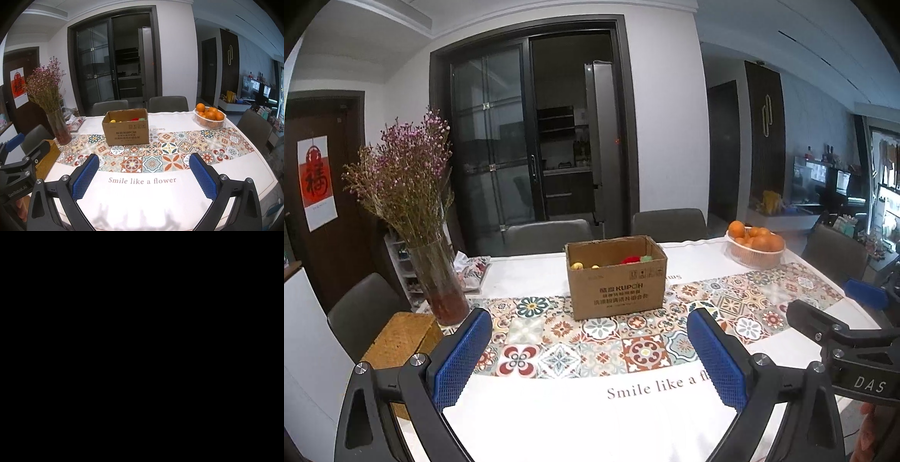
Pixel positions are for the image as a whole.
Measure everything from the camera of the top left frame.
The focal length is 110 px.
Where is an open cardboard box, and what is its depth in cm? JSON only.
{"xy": [126, 127], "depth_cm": 53.4}
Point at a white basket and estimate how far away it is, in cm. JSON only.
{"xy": [209, 122], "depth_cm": 63.7}
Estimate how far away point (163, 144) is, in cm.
58.1
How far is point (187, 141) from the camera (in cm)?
58.9
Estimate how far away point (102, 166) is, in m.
0.470
